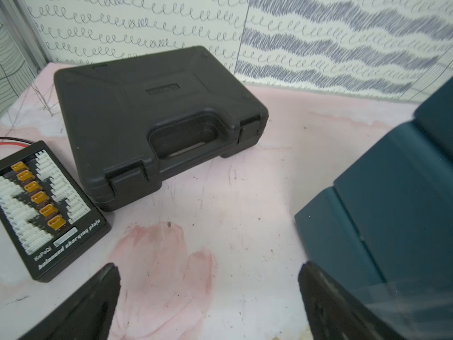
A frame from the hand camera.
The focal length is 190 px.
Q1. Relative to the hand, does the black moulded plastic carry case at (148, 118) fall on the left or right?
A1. Left

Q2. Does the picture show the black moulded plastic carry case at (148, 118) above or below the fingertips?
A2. Above

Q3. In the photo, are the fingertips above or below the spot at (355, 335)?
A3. Above

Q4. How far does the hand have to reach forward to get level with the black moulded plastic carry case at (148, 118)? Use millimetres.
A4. About 155 mm

